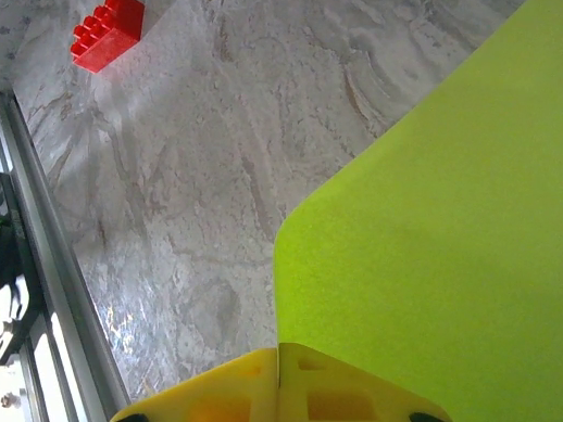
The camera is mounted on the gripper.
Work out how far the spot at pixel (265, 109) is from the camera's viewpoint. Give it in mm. 194 millimeters
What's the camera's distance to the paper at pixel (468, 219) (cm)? 11.9 centimeters
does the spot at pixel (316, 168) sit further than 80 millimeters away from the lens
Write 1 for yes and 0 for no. 1
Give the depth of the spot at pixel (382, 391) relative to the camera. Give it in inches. 2.8 inches
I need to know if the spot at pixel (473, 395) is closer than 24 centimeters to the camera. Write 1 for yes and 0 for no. 1
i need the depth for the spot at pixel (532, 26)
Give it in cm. 12.2 centimeters
